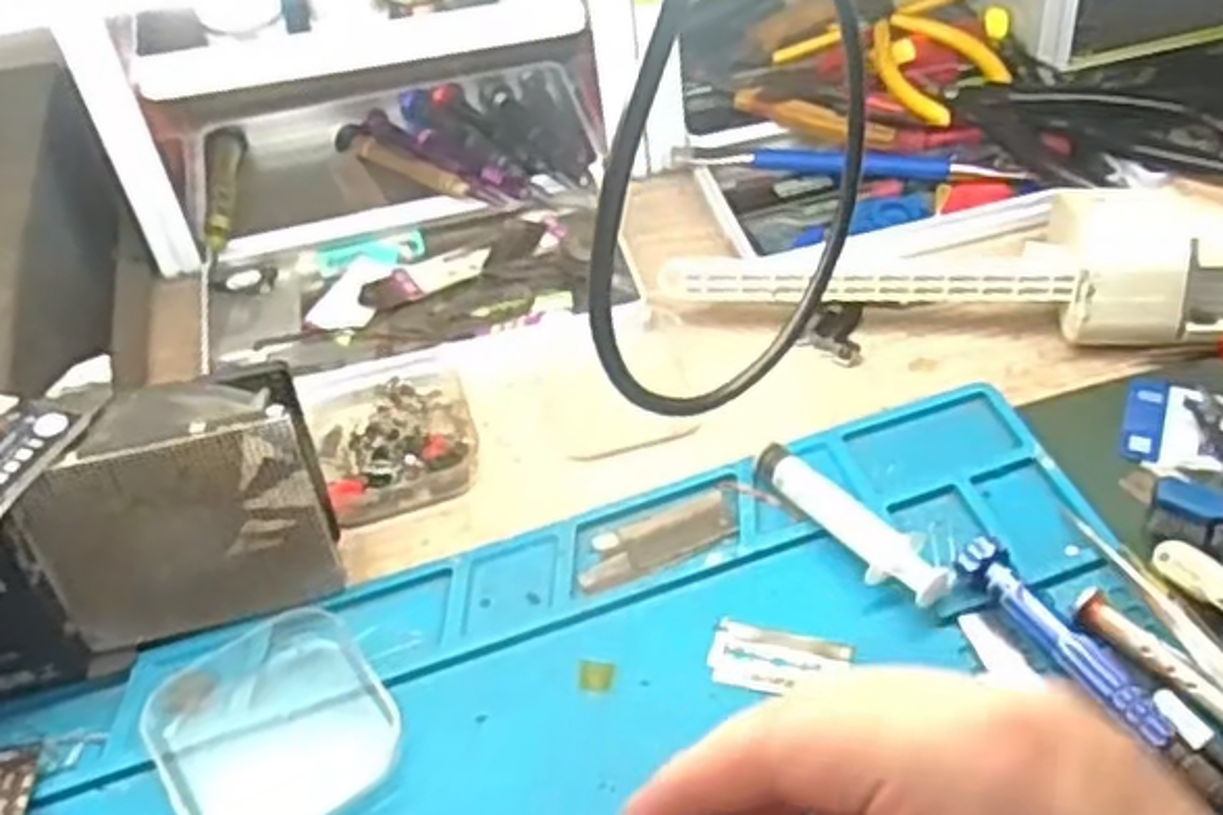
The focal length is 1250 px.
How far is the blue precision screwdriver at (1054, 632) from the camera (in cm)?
38.3
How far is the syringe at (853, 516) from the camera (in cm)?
42.0
